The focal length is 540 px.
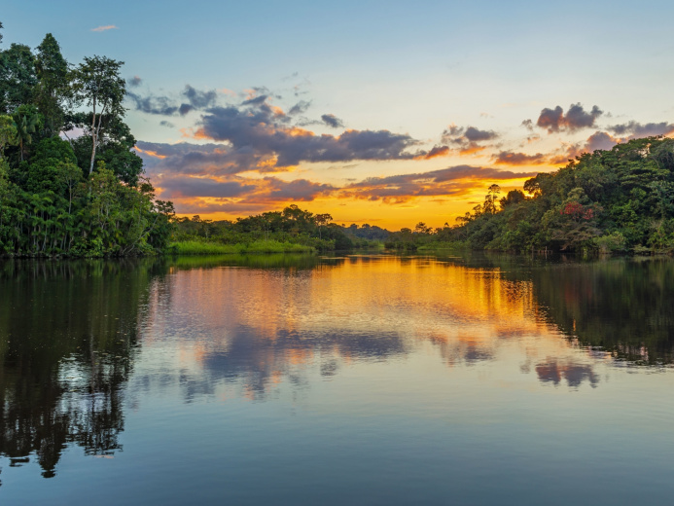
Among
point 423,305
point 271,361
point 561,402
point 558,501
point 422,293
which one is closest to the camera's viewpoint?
point 558,501

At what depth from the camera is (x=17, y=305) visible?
56.4ft

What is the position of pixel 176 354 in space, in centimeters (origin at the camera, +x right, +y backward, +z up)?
(-323, -1087, -205)

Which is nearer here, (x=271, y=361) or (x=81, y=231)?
(x=271, y=361)

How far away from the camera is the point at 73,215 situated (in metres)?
46.3

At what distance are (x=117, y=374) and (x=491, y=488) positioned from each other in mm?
6597

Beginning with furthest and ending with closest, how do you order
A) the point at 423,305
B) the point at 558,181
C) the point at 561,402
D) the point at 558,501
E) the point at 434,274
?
the point at 558,181, the point at 434,274, the point at 423,305, the point at 561,402, the point at 558,501

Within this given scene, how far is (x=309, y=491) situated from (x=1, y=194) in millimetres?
44797

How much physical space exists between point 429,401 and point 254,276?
2532 cm

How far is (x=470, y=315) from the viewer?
16706 mm

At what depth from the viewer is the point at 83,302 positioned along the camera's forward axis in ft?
59.5

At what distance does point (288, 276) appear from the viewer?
32811 mm

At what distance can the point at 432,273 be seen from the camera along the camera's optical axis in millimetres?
36046

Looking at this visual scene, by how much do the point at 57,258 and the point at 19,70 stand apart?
18.0 meters

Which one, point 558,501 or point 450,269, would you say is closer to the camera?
point 558,501

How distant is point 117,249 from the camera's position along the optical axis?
52874 mm

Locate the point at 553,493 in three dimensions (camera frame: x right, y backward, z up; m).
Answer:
(2.08, -5.22, -2.31)

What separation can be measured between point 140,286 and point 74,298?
16.7ft

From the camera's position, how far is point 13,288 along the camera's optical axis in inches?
859

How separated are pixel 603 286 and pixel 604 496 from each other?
22828 mm

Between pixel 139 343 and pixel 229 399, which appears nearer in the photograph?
pixel 229 399

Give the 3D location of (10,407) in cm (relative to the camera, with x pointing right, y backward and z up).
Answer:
(-451, -742, -213)

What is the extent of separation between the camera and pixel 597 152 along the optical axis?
75.6m
